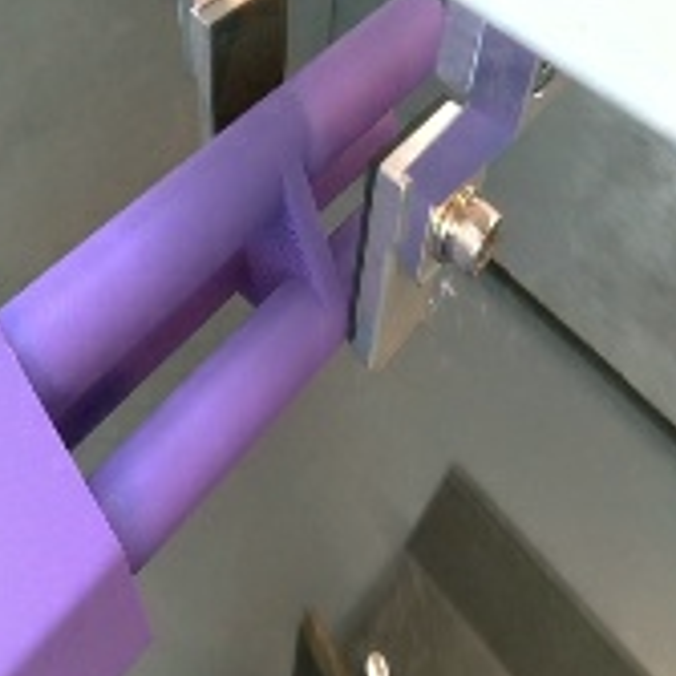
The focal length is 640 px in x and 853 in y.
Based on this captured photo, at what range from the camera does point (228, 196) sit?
0.392 feet

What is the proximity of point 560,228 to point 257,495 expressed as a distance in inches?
8.37

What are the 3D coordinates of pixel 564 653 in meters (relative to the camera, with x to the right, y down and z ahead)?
(0.096, 0.102, 0.277)

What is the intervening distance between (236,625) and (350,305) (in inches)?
7.45

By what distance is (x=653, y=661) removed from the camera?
1.005 ft

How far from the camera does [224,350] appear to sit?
0.13 meters

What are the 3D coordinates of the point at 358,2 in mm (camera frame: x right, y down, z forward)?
(13, -175, 452)

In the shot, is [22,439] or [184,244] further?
[184,244]

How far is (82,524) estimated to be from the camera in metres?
0.09

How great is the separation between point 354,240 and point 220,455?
0.05 metres

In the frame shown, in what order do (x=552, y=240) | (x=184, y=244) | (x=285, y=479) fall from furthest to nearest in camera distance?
(x=552, y=240) → (x=285, y=479) → (x=184, y=244)

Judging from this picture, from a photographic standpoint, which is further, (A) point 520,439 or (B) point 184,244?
(A) point 520,439

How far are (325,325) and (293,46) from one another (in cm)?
34.0

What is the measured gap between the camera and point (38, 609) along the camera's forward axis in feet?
0.28

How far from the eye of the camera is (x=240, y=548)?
12.15 inches

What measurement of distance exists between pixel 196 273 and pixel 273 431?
23.1cm

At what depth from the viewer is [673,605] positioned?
321 millimetres

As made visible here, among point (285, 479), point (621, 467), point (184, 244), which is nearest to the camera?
point (184, 244)

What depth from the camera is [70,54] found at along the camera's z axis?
0.35 m

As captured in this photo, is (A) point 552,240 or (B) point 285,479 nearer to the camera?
(B) point 285,479

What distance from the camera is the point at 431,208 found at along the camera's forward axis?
11.2cm

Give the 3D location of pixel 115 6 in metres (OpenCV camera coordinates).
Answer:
(-0.131, -0.147, 0.365)

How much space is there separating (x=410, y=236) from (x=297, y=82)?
0.125ft
